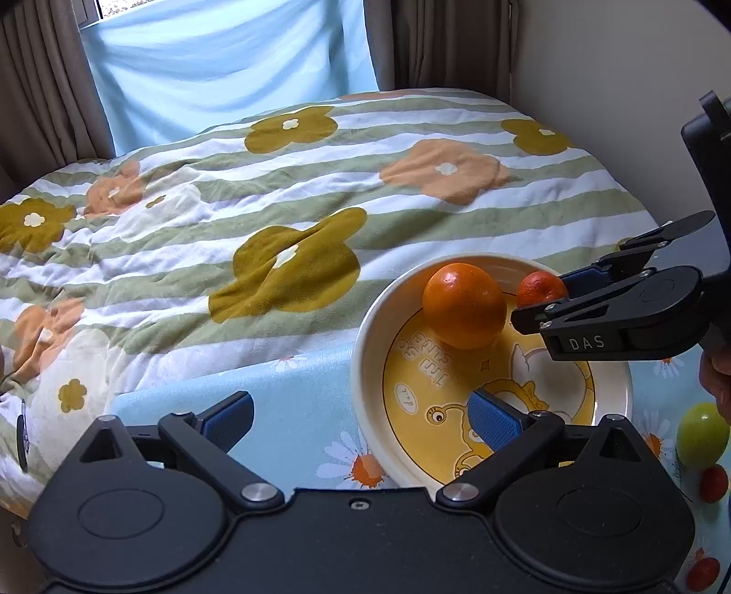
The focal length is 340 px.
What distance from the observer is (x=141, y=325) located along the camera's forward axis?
518mm

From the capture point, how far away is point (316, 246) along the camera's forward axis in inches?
21.59

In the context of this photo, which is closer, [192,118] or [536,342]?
[536,342]

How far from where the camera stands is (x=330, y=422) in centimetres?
22.6

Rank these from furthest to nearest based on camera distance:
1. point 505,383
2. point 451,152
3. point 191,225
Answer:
point 451,152
point 191,225
point 505,383

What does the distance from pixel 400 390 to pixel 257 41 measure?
1.366 m

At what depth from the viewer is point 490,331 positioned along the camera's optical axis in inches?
8.49

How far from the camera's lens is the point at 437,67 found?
1054 millimetres

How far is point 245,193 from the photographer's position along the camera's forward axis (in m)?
0.705

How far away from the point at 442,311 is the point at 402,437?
8.5cm

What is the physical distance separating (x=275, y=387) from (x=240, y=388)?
0.029 m

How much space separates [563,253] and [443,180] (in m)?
0.288

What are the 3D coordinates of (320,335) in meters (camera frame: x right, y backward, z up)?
(-0.056, -0.473, -0.026)

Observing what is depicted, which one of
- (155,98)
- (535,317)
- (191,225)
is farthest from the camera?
(155,98)

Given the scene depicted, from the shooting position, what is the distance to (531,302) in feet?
0.671

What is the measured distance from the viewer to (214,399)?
9.50 inches

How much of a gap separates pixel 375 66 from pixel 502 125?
0.603 meters

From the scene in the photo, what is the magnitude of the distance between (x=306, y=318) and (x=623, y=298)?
418mm

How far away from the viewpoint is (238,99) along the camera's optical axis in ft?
3.591

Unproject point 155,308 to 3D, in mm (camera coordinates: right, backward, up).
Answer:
(-375, -544, 15)

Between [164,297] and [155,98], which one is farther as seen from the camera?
[155,98]

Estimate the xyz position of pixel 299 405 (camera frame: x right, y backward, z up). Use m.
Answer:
(-0.043, -0.235, -0.063)

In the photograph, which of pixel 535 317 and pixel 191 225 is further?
pixel 191 225
